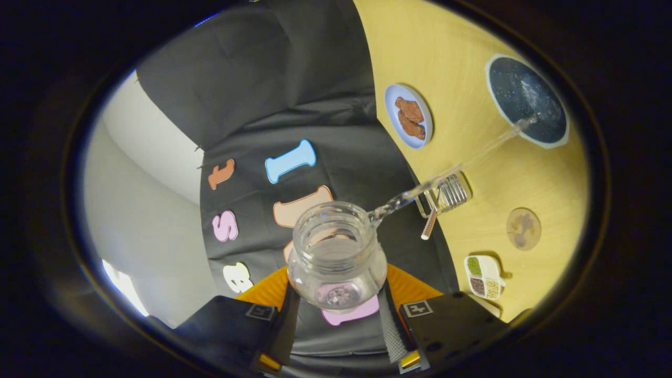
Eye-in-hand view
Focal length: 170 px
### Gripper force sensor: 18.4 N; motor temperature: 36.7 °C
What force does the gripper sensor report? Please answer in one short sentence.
The gripper force sensor reports 18.4 N.

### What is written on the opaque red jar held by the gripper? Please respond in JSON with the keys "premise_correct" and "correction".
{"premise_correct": false, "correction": "The jar held by the gripper is clear and transparent, not opaque red."}

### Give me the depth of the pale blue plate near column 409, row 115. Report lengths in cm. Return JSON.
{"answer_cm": 36.2}

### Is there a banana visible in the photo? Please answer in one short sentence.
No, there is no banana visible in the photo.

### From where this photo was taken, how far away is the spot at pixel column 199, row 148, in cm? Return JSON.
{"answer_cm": 105.9}

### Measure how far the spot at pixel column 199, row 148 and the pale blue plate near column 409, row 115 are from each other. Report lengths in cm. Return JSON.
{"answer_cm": 157.5}

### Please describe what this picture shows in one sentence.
A gripper holds a clear glass jar above a black cloth bearing colourful letter-shaped and spool-shaped pieces, beside a yellow wood-toned surface with dishes and utensils on it.

